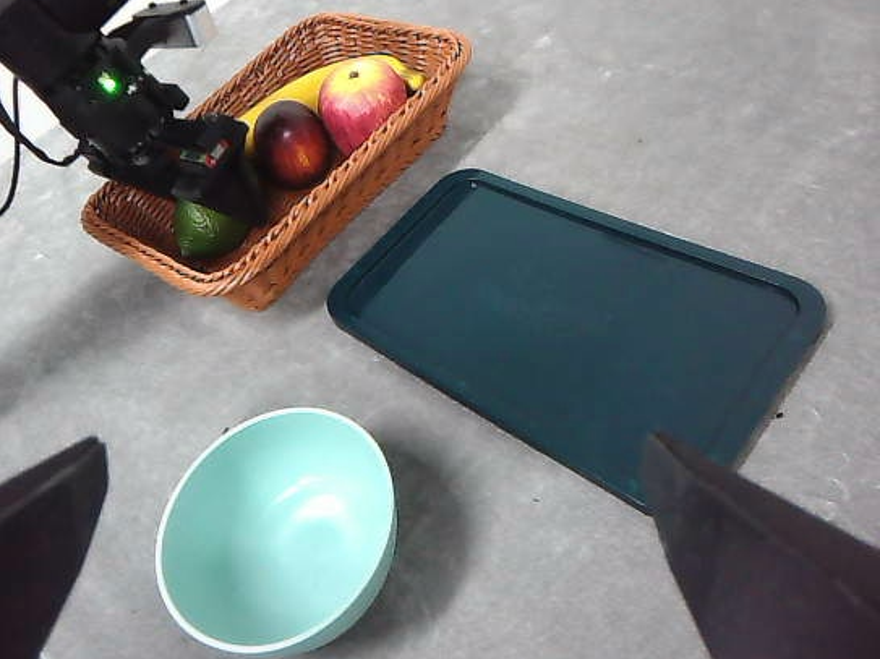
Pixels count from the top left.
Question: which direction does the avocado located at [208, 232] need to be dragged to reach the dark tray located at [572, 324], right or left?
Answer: right

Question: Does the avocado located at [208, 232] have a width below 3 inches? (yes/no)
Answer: Yes.

